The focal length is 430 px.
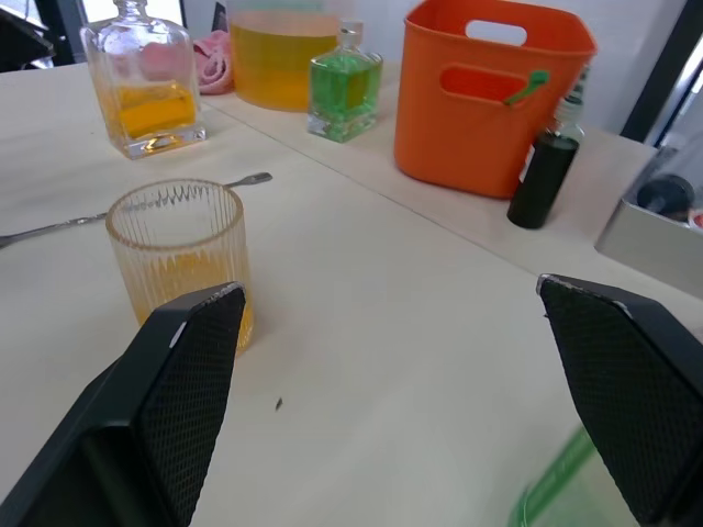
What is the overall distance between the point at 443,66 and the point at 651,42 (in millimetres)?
519

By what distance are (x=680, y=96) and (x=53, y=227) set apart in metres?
0.87

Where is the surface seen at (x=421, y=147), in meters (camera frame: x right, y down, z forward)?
(0.068, -0.111, 0.432)

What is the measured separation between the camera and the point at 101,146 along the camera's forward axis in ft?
1.51

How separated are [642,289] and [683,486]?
34.5 centimetres

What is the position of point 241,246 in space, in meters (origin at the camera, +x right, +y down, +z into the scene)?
(-0.059, -0.007, 0.229)

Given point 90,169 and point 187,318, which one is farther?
point 90,169

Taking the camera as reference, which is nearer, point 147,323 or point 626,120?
point 147,323

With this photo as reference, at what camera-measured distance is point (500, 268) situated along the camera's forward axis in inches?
14.07

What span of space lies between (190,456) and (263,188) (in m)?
0.38

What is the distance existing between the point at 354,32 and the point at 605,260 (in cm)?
35.4

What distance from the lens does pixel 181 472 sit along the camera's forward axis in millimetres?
67

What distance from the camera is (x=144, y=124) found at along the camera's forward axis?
439mm

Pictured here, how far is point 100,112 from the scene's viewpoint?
1.725ft

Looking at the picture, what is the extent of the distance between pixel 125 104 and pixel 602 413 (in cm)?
46.8

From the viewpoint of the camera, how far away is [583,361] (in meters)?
0.09

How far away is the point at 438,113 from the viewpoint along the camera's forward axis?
1.322 feet

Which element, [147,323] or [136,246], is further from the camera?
[136,246]

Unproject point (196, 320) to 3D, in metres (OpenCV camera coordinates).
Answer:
(-0.026, 0.010, 0.073)

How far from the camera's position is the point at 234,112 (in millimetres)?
567

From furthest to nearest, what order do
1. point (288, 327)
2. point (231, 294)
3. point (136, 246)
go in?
point (288, 327) → point (136, 246) → point (231, 294)

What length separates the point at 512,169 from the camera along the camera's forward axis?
0.42 meters

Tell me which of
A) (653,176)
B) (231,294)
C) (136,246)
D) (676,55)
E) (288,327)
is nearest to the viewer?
(231,294)
